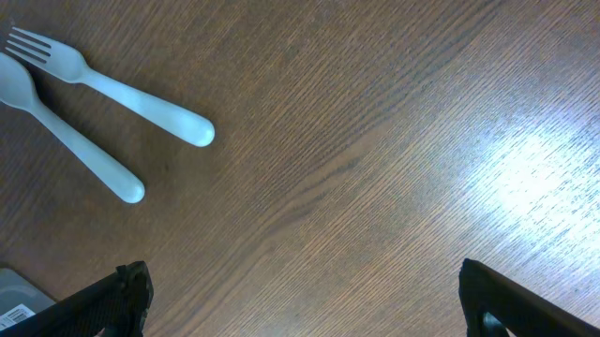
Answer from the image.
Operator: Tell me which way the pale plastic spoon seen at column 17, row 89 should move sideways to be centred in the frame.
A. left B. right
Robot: B.
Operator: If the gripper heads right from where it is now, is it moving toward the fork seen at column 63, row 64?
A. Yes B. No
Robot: B.
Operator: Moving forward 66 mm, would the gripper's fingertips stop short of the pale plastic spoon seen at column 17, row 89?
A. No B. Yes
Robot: B.
